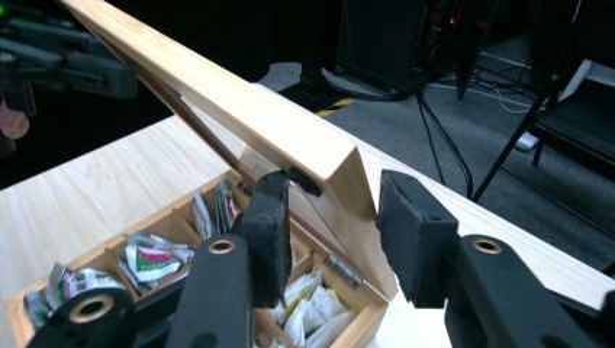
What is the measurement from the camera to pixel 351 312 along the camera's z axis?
10.77 inches

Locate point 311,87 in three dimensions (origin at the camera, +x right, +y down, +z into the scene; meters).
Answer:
(0.023, -0.469, 1.722)

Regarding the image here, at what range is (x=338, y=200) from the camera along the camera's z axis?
0.275ft

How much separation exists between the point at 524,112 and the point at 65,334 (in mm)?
2078

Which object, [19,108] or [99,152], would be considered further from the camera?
[99,152]

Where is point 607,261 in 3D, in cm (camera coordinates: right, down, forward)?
(102.6, 30.2, 107.3)

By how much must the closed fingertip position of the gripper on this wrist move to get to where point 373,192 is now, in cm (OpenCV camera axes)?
(8.7, 2.0, 34.1)

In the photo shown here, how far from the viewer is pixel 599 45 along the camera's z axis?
0.790 metres

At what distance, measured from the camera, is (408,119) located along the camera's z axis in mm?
1648

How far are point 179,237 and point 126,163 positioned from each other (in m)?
0.226

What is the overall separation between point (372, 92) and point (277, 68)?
60.6 cm

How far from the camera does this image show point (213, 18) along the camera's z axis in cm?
116.7

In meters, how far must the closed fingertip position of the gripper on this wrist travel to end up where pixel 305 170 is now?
0.036

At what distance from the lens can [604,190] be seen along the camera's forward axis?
4.237ft

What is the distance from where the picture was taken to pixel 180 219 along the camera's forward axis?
32.7 cm

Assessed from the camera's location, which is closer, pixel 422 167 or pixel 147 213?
pixel 147 213

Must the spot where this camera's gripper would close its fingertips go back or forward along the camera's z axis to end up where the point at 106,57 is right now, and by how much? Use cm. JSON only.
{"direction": "forward", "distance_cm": 13.2}

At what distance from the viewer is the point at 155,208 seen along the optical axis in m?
0.431

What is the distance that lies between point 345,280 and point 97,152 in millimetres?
463

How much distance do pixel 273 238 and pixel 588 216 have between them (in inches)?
61.96

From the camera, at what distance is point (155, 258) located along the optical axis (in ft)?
0.981

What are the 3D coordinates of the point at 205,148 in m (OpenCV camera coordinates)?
(-0.168, -0.041, 0.521)

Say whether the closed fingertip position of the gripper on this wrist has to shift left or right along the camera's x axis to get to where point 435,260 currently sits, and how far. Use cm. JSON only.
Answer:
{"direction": "right", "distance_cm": 2.1}

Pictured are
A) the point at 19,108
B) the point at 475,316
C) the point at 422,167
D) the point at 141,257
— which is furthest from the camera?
the point at 422,167

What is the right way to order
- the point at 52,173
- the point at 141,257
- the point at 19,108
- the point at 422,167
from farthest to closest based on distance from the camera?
the point at 422,167
the point at 52,173
the point at 141,257
the point at 19,108

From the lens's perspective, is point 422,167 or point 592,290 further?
point 422,167

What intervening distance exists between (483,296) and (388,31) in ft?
5.617
